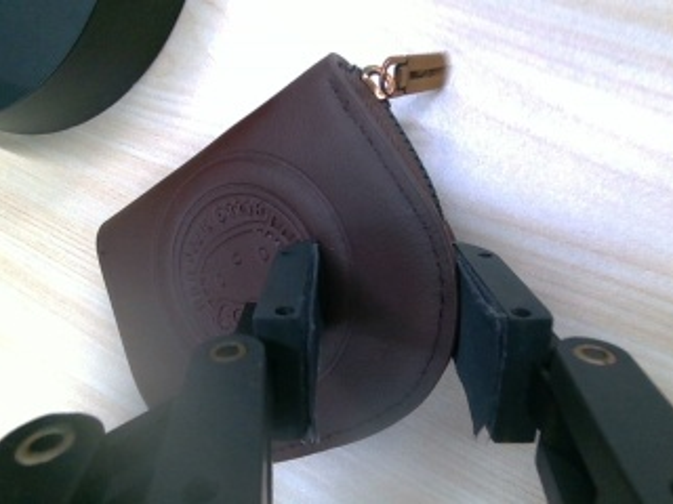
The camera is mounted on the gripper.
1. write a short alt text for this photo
a dark gripper reaches around a brown zipped pouch on a pale wood-grain surface.
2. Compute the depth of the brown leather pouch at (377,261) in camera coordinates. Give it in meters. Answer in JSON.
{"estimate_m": 0.092}
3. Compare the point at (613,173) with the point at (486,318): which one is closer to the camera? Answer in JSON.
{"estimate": "point at (486,318)"}
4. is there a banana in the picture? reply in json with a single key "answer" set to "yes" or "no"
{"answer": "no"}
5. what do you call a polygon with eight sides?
an octagon
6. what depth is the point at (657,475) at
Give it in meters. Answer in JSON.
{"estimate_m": 0.046}
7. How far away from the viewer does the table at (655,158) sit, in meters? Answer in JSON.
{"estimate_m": 0.120}
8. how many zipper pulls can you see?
just one
